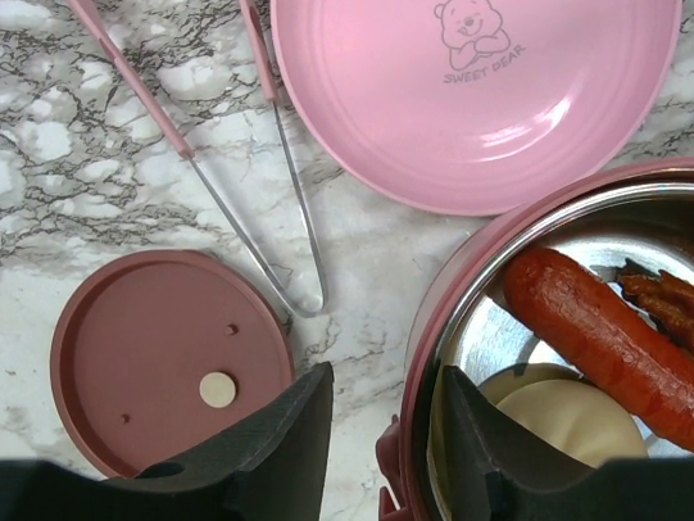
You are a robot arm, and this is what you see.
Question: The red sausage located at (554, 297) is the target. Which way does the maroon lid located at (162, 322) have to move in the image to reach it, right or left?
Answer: right

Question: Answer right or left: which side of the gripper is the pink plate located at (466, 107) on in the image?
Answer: right

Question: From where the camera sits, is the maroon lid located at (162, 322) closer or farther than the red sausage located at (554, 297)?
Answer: farther

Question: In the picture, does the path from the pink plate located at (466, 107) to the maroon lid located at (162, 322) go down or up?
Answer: down

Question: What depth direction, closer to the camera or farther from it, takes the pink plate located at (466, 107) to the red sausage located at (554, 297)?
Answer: closer

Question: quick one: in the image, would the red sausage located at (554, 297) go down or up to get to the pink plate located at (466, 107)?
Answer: up

